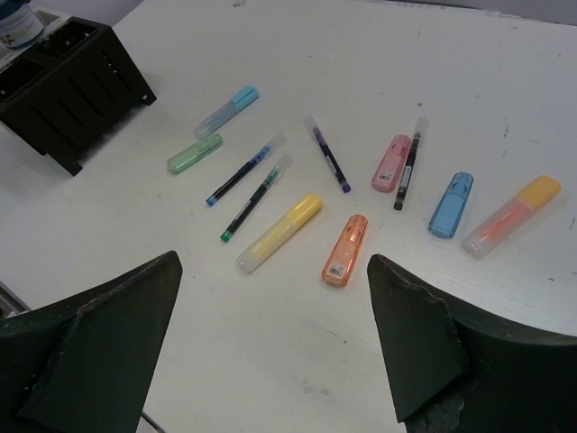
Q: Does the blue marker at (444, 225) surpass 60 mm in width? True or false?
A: false
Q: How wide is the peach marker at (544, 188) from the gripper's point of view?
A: 26 mm
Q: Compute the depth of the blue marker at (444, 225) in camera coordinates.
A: 365 mm
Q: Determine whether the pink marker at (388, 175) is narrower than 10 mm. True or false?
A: false
